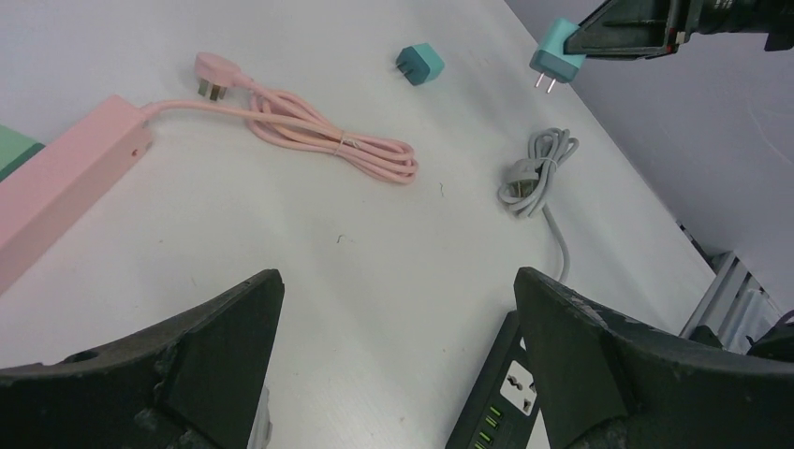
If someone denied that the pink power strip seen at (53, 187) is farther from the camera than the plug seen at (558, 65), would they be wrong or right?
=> Right
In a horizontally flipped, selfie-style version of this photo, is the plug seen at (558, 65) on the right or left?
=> Left
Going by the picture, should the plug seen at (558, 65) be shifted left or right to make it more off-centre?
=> Right
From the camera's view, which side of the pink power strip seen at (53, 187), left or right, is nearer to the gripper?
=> Right
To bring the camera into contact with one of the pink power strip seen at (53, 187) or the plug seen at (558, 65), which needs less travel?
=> The pink power strip
